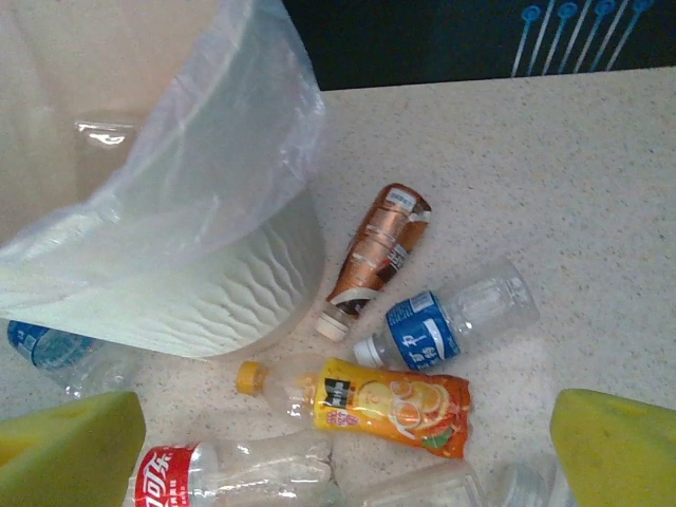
Horizontally in the frame, is the orange-labelled bottle at pixel 390,401 to the right or left of the hand?
right
Toward which side edge of the image should the blue-labelled bottle at pixel 429,330 be moved to line up with the gripper?
left
Along the horizontal axis of the image, is the bag at pixel 211,158 left or right of the orange-labelled bottle at pixel 390,401?
left
For the brown-labelled bottle at pixel 380,248 to reach the orange-labelled bottle at pixel 390,401, which vertical direction in the image does it need to move?
down
Looking at the photo, should the gripper move up or down to increase its distance from the bag at pixel 211,158?
down
